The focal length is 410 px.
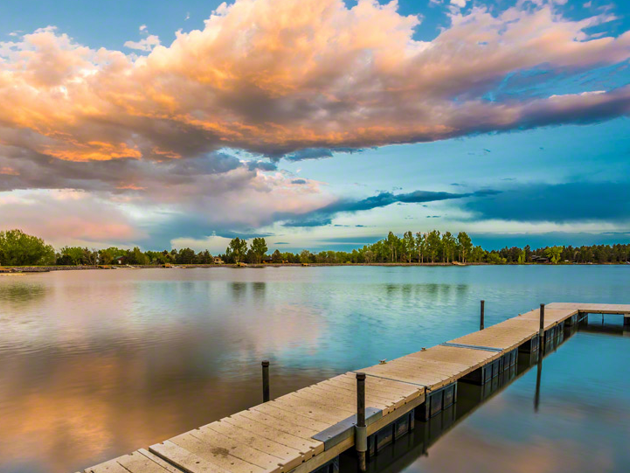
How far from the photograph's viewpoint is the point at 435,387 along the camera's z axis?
34.4ft

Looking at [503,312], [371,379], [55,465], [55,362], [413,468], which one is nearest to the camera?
[55,465]

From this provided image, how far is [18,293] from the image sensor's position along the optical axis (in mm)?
44553

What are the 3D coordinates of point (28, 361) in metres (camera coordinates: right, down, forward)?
(-11.73, 5.14, 15.03)

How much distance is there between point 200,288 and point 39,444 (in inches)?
2095

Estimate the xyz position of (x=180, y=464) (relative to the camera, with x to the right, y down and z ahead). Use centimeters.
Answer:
(-198, 335, 568)

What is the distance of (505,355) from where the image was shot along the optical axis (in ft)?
55.8

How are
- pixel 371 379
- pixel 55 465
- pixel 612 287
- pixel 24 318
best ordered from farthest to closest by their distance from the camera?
1. pixel 612 287
2. pixel 24 318
3. pixel 371 379
4. pixel 55 465

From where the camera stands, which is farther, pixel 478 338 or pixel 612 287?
pixel 612 287

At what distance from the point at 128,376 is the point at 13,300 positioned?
33344 millimetres

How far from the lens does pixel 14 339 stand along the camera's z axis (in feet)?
62.7

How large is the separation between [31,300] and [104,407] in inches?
1400

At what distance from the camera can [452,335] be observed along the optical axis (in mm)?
23736

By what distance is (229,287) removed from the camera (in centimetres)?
6155

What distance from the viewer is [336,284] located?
67.6 meters

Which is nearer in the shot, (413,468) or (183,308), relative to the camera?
(413,468)

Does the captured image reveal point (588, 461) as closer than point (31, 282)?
Yes

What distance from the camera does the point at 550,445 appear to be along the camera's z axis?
1034cm

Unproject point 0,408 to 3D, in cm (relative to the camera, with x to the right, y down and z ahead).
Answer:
(-868, 478, 996)

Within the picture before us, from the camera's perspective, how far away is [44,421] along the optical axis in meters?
9.32

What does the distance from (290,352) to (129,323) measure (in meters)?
13.2

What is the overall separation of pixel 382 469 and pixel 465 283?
211 feet

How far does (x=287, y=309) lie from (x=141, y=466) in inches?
1127
